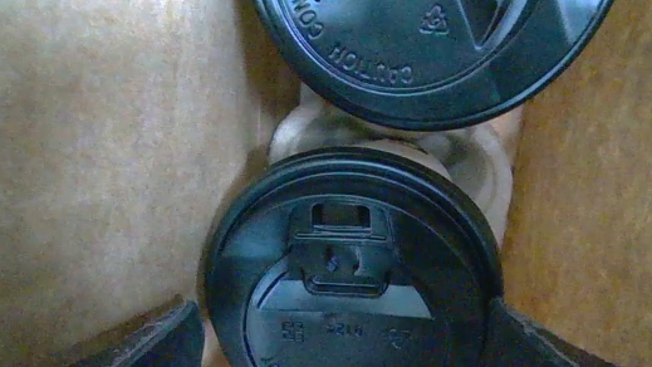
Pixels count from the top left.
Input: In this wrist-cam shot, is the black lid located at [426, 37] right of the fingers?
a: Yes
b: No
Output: a
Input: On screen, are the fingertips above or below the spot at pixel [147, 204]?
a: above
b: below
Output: b
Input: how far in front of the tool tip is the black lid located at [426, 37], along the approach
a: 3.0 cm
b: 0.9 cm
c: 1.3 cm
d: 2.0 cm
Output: a
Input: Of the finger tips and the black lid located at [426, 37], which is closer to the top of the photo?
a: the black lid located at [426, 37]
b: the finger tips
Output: a
